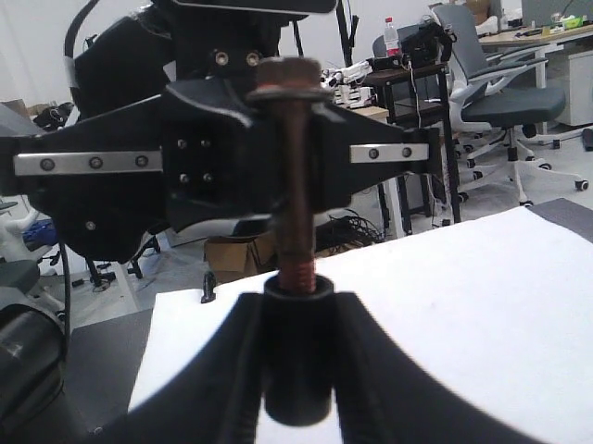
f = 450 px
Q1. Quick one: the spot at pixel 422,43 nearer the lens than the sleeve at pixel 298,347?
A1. No

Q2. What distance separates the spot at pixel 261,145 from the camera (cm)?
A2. 10.5 cm

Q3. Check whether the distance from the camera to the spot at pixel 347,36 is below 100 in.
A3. Yes

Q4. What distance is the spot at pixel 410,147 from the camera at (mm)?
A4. 192 mm

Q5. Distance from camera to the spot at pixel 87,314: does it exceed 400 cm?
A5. No

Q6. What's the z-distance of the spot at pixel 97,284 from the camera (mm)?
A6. 2483 mm

